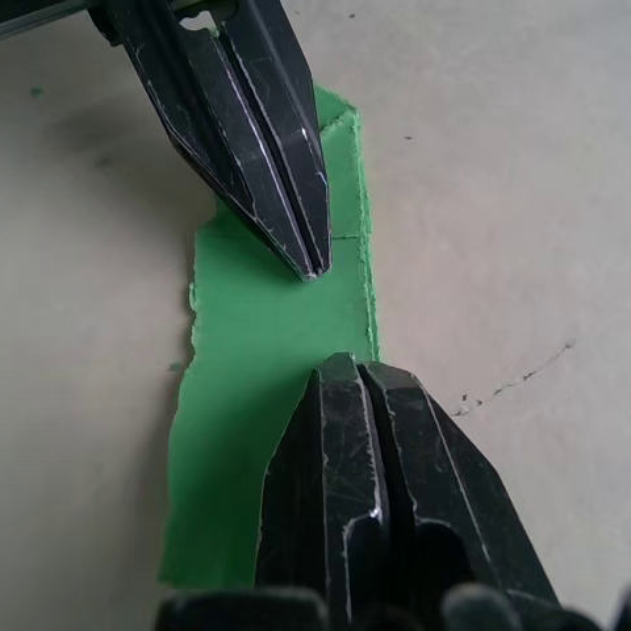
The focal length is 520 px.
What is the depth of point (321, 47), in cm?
14.2
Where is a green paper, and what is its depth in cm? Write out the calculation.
Location: (266, 327)
Endpoints: (192, 331), (378, 355)
Size in pixels = √((378 - 192)² + (355 - 331)²) = 188 px
True size ≈ 4.1 cm
Depth = focal length × true size / size in pixels = 520 × 4.1 / 188 = 11.3 cm
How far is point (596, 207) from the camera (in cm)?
12.0
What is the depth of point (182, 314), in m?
0.118
